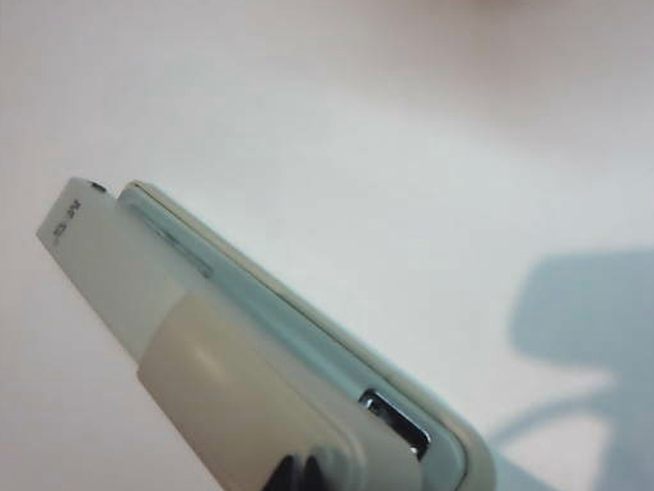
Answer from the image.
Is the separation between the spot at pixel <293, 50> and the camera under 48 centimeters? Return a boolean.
True
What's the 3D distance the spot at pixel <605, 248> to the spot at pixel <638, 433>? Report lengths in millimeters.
Around 42 millimeters.
